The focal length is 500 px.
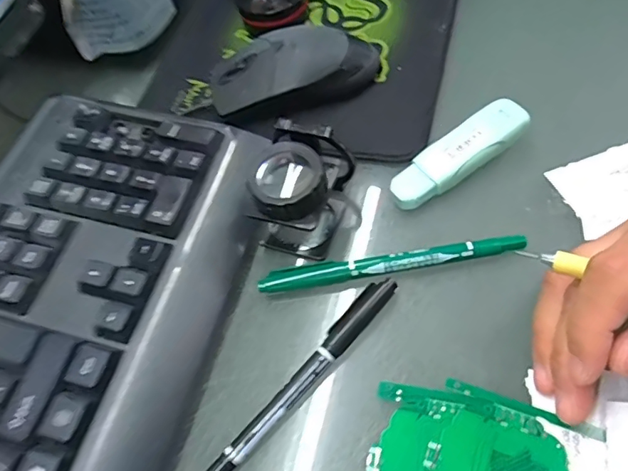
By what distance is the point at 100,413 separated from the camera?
231 millimetres

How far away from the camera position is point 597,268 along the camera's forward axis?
181mm

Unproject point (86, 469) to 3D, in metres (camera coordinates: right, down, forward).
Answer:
(-0.101, 0.104, 0.222)

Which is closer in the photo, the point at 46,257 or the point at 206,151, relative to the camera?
the point at 46,257

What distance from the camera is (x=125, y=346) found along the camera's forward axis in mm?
244

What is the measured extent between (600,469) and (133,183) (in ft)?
0.867

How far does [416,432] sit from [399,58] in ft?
0.812

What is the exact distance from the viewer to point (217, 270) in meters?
0.274

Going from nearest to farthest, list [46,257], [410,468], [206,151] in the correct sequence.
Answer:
[410,468]
[46,257]
[206,151]

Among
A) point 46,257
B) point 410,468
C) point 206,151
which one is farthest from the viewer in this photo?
point 206,151

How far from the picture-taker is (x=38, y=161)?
0.298m

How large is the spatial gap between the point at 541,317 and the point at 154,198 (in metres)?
0.208

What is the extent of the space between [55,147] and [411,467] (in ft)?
0.867

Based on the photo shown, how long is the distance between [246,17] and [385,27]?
0.346ft

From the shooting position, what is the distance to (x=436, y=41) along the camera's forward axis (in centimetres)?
35.3

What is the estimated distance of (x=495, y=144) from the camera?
27.9cm

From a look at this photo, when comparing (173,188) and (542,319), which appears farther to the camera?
(173,188)

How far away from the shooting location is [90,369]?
0.767ft

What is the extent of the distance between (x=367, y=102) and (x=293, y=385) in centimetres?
19.3

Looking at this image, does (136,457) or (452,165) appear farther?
(452,165)

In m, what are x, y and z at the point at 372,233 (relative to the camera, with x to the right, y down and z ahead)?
(0.034, -0.001, 0.292)

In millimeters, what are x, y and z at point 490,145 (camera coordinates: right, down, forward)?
(98, -50, 279)

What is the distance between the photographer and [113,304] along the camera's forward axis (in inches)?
9.80
